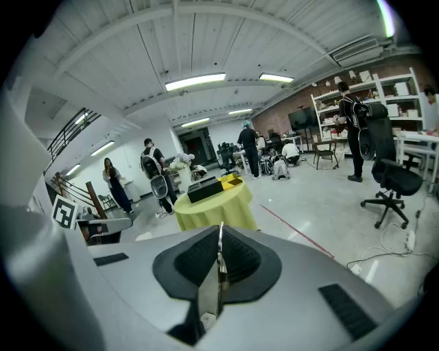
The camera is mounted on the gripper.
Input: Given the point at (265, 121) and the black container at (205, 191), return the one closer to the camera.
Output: the black container at (205, 191)
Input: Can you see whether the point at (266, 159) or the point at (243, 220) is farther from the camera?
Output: the point at (266, 159)
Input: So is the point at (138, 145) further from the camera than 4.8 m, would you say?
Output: no
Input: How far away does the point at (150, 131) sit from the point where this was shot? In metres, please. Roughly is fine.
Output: 3.2 m
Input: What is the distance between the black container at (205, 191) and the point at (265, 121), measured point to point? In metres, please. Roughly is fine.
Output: 5.9 m
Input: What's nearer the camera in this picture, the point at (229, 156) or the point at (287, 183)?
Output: the point at (287, 183)
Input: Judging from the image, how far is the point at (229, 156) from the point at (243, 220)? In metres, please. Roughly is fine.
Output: 2.9 m
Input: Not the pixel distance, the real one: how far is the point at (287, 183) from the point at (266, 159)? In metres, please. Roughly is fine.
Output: 0.9 m
